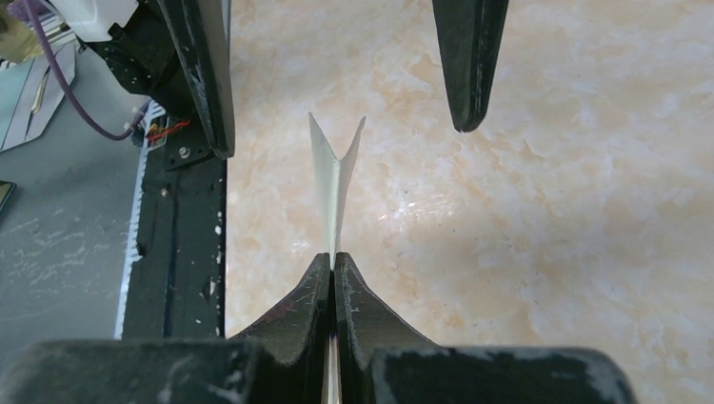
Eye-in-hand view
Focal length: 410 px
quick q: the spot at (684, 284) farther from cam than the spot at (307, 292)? Yep
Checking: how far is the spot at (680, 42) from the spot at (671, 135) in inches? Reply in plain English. Between the spot at (680, 42) and the spot at (671, 135), the distance is 3.7 inches.
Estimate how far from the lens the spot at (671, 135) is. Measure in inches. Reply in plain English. The z-distance from the camera to the spot at (671, 135) is 12.7 inches.
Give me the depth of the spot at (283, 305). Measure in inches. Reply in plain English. The spot at (283, 305) appears at a camera distance of 3.7 inches.
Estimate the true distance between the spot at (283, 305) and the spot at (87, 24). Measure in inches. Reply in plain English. The estimated distance from the spot at (87, 24) to the spot at (283, 305) is 16.5 inches.
